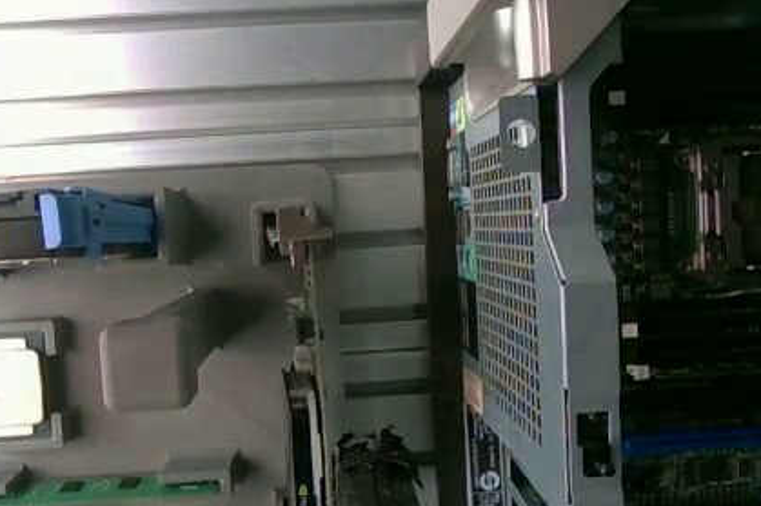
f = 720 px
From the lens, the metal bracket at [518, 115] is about 22.3 cm away.
